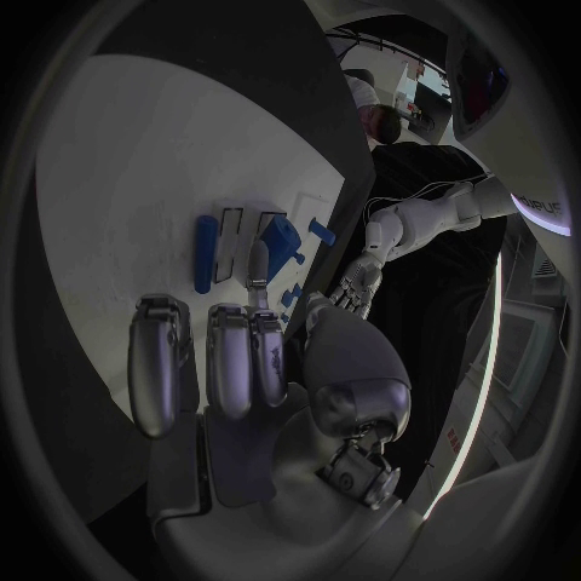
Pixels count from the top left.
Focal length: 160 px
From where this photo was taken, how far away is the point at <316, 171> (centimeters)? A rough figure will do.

Maybe 20 centimeters.

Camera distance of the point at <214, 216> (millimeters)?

114 millimeters.

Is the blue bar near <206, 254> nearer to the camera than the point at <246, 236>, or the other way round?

The blue bar near <206, 254> sits closer.

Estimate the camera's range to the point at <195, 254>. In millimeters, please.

113 millimeters from the camera.

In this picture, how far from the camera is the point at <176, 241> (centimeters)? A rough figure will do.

Depth: 10 centimeters.

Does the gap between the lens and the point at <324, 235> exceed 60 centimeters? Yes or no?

No

